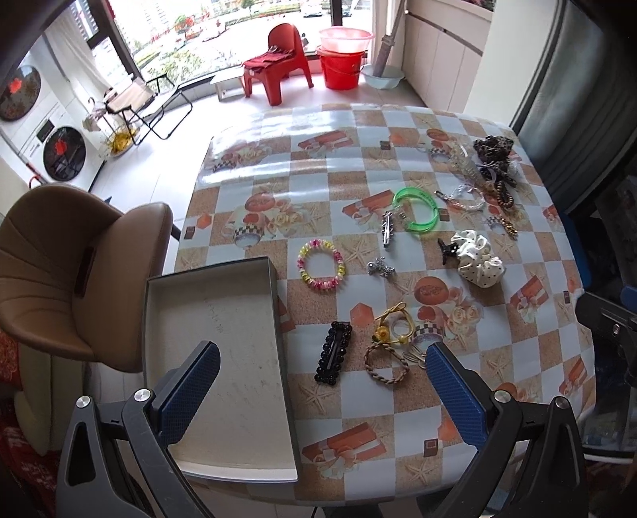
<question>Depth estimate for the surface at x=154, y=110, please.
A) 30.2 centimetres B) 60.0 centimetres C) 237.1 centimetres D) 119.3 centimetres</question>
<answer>D</answer>
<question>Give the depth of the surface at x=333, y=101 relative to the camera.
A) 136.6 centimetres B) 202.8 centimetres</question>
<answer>A</answer>
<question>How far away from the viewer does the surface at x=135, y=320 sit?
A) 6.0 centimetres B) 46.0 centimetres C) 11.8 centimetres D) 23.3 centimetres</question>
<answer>B</answer>
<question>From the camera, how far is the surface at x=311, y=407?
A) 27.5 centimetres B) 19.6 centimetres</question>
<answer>A</answer>
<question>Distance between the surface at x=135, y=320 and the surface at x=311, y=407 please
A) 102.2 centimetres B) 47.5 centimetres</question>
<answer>B</answer>
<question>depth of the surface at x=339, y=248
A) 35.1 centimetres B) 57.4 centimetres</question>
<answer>A</answer>
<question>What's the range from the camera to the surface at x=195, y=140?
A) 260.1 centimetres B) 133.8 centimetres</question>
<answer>B</answer>
